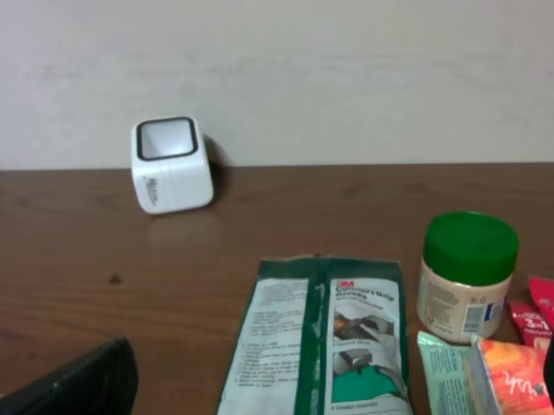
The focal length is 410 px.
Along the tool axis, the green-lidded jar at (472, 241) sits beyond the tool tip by 186mm.
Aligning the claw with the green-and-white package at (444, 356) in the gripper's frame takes 75mm right and 128mm down.
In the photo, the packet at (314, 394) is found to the left of the gripper.
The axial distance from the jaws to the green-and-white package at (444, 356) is 144mm.
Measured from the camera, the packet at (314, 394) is 262mm away.
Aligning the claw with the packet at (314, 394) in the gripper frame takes 13mm left and 138mm down.
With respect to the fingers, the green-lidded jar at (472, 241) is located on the right.
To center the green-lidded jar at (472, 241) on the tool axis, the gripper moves 97mm right and 61mm down.
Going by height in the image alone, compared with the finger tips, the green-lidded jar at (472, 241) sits higher.
